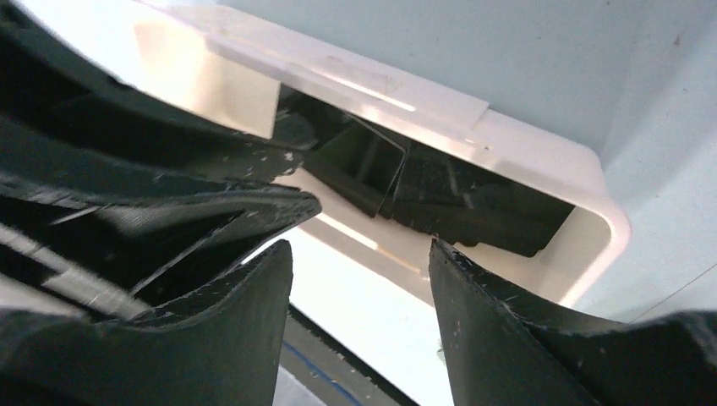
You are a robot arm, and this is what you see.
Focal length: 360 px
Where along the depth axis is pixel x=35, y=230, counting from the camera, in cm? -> Its depth is about 9.7 centimeters.
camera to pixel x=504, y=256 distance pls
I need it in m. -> Close to 0.207 meters.
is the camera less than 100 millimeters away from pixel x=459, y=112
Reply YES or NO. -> NO
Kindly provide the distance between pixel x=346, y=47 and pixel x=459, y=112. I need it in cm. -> About 8.5 centimeters, straight-line.
